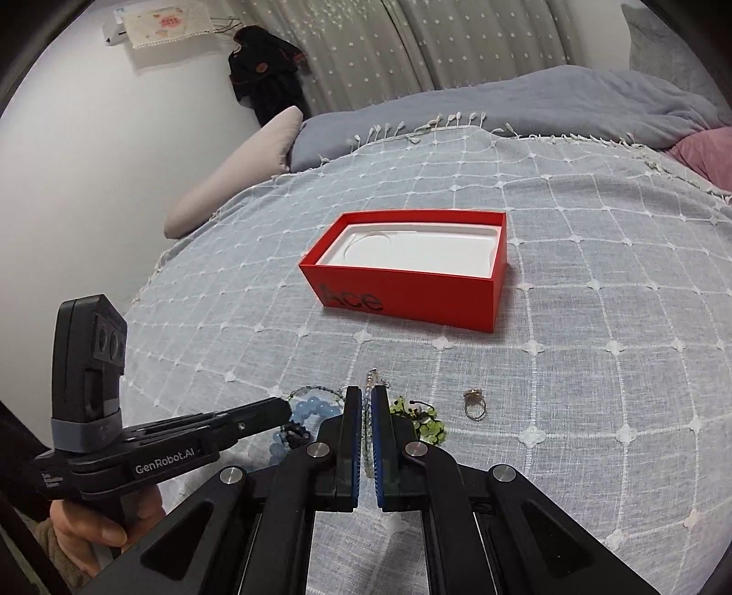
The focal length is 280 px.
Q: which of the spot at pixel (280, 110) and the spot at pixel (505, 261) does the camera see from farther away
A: the spot at pixel (280, 110)
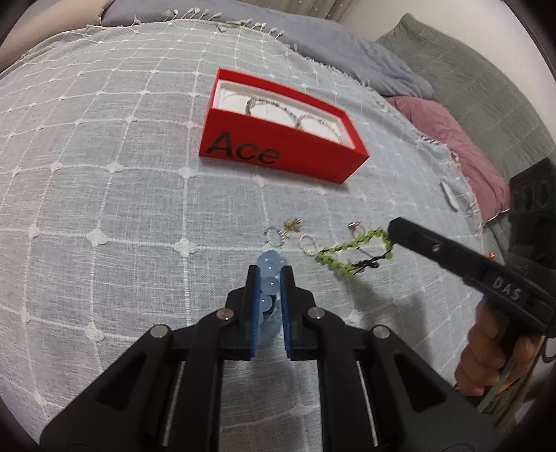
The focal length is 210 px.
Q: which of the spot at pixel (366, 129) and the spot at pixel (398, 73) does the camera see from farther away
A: the spot at pixel (398, 73)
